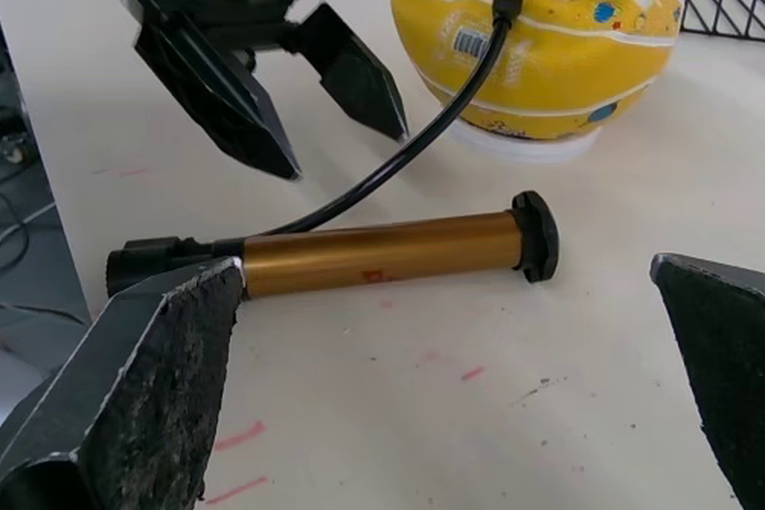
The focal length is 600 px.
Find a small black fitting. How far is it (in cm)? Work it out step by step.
Location: (532, 215)
Edges: (533, 192), (538, 281)
Span in pixels = √((538 - 533)² + (281 - 192)²) = 89 px
Actual span ≈ 4.4 cm
Distance = focal length · actual span / span in pixels = 600 · 4.4 / 89 = 29.7 cm
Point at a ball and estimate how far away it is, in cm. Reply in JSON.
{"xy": [593, 37], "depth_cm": 30.8}
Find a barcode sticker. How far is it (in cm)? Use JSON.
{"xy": [471, 43], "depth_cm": 32.8}
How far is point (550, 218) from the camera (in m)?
0.286
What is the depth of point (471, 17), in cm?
32.8
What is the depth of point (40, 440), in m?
0.055
